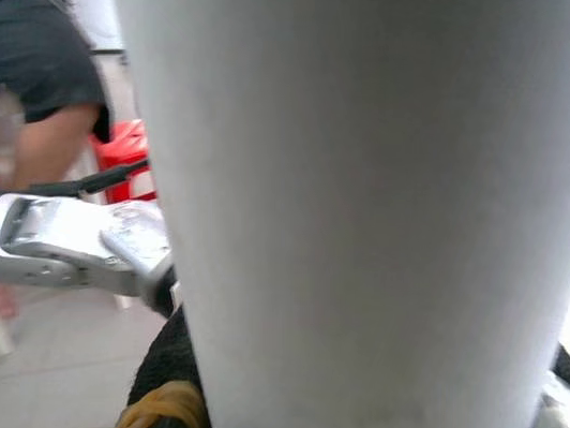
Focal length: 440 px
Tell me the distance between the camera and the spot at pixel (x=271, y=79). Answer in mm. Digits only.
50

Judging from the image, how far is the spot at pixel (x=552, y=294) from the spot at pixel (x=235, y=114) (mm)? Digits only.
49

What is the depth value of the spot at pixel (x=63, y=265) (mm)? Digits only.
260

which is deeper the spot at pixel (x=422, y=129) or the spot at pixel (x=102, y=268)
spot at pixel (x=102, y=268)

What distance separates the spot at pixel (x=552, y=294) from the camera (mm)? Digits only.
59

